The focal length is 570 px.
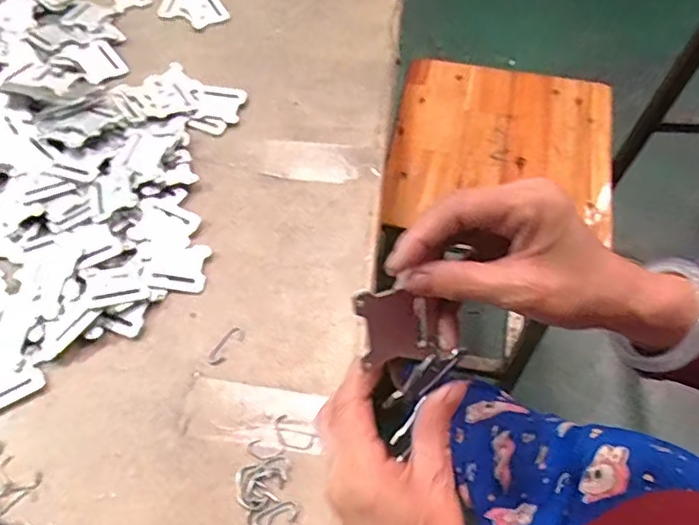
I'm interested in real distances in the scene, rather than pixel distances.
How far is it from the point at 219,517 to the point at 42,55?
508mm

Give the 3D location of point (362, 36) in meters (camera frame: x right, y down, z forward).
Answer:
(0.014, -0.255, 0.649)

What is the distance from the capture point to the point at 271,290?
50.2cm

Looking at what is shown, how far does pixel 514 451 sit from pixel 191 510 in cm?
38.8

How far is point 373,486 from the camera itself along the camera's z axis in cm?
27.7

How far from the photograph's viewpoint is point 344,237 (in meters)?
0.529

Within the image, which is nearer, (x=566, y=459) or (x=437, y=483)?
(x=437, y=483)

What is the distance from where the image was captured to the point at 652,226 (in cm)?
138.1

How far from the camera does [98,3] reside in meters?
0.663

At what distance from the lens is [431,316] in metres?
0.296

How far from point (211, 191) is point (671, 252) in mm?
1247

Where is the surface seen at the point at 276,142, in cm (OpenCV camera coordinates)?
(-7.4, -12.1, 58.0)

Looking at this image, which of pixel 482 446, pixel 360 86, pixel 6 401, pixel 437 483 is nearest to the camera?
pixel 437 483

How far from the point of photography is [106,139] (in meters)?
0.559

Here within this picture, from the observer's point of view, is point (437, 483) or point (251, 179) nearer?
point (437, 483)

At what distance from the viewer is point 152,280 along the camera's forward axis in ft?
1.634

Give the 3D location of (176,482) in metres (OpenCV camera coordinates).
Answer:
(-0.130, 0.165, 0.431)

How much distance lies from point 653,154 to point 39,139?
1.319m

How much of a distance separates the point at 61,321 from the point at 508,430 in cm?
50.4

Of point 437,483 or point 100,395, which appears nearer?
point 437,483

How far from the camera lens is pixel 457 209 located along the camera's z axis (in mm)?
264

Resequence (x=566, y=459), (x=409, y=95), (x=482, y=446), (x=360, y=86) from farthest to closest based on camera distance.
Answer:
1. (x=409, y=95)
2. (x=482, y=446)
3. (x=360, y=86)
4. (x=566, y=459)

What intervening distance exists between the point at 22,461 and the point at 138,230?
206mm
